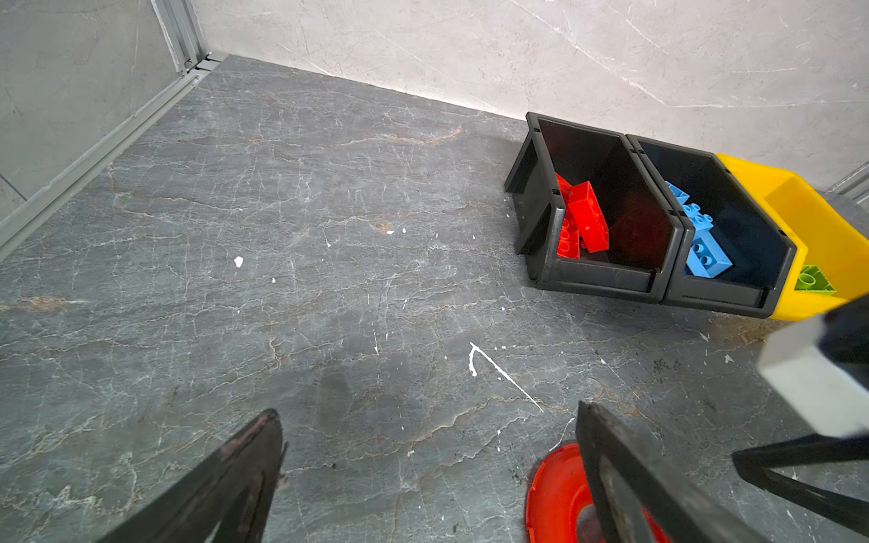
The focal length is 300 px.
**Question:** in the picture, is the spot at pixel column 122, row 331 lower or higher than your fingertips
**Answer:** higher

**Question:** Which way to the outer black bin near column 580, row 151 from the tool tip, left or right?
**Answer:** right

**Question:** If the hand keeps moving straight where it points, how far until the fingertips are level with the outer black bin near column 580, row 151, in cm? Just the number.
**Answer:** 30.6

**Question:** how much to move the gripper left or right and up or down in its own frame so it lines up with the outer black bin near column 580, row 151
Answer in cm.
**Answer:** right 17.6, then up 3.2

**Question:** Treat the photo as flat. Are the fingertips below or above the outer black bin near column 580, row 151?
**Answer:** below

